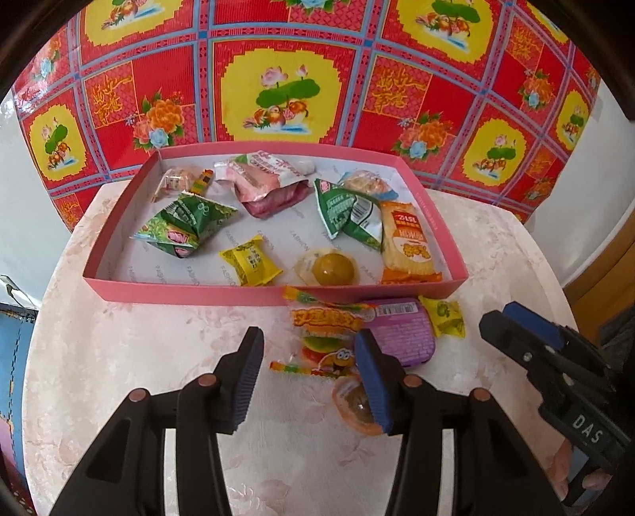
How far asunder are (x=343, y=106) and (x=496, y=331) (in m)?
0.229

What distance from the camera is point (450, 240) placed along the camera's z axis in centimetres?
17.4

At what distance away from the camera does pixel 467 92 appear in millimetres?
168

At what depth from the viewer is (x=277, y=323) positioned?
15.0 centimetres

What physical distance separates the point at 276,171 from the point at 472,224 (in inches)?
9.46

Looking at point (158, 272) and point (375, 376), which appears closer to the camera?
point (375, 376)

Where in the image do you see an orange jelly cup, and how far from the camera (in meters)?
(353, 405), 0.117 meters

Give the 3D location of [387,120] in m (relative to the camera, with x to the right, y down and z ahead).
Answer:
(0.084, -0.159, 0.212)

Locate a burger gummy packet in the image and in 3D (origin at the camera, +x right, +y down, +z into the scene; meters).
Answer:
(324, 337), at (0.009, 0.036, 0.126)

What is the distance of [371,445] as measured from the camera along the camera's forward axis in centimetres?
11.1

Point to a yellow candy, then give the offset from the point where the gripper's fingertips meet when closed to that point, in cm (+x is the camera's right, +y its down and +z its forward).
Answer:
[251, 267], offset (-3.5, -3.7, 1.9)

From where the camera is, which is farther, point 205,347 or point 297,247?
point 297,247

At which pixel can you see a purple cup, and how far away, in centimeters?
(401, 330), 14.0 centimeters

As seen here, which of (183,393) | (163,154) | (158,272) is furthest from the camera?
(163,154)

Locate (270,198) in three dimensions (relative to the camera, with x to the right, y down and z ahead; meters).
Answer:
(-0.029, -0.057, 0.185)

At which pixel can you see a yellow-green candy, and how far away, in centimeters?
(447, 318), 14.7 centimeters

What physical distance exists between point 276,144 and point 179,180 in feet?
0.342

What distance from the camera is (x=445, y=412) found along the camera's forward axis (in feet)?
0.202

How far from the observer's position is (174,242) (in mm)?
142

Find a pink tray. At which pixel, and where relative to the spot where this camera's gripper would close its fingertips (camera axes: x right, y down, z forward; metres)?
(191,293), offset (-0.068, -0.022, 0.000)

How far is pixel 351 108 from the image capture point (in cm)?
20.0

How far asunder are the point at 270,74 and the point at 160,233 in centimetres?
16.7

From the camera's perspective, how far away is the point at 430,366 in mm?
144
